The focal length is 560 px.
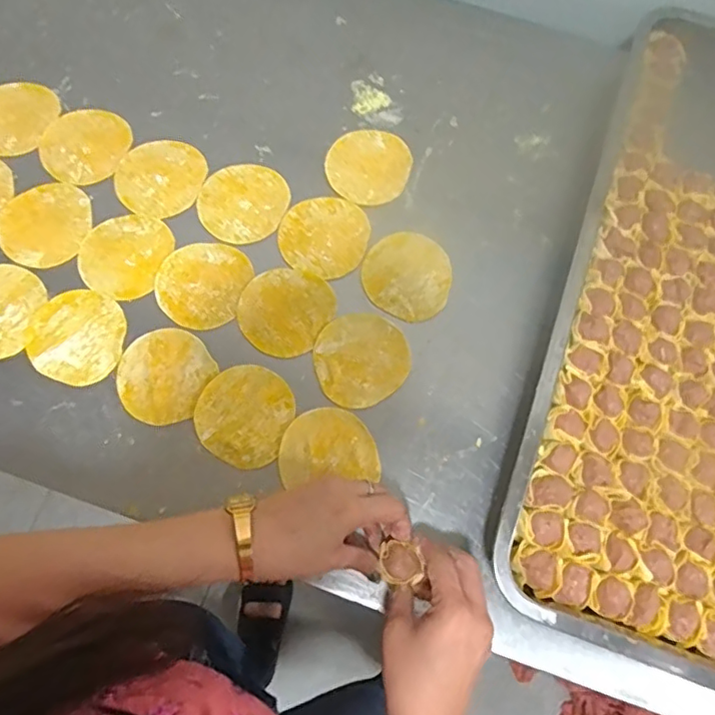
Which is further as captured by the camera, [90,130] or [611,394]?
[90,130]

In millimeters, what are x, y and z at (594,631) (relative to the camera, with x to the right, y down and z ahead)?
(165, 191, 394)

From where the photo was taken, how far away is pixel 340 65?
583mm

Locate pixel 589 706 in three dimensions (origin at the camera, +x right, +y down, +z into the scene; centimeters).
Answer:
(45.1, 67.8, 109.8)

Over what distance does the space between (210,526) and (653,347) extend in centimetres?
37.9

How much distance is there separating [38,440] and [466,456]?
0.351m

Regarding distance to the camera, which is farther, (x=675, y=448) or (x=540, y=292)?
(x=540, y=292)

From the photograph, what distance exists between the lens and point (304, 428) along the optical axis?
1.541ft

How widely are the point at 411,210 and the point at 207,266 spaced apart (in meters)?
0.197

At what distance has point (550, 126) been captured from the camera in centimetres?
57.1

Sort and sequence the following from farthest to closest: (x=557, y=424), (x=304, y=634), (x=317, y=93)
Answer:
1. (x=304, y=634)
2. (x=317, y=93)
3. (x=557, y=424)

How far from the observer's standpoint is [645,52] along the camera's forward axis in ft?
1.837

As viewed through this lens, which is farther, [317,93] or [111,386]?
[317,93]

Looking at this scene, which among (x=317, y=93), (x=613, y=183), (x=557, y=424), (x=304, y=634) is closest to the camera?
(x=557, y=424)

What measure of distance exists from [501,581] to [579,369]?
0.603ft

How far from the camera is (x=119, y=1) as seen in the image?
59.3 cm

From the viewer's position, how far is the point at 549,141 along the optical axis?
1.861 ft

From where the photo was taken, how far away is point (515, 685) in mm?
1153

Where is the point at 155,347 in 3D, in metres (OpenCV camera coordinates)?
(-0.173, -0.008, 0.485)

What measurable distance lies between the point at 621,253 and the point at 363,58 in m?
0.328

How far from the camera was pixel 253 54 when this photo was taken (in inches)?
23.08

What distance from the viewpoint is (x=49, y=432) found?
18.16 inches

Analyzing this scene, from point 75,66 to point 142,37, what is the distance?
75mm
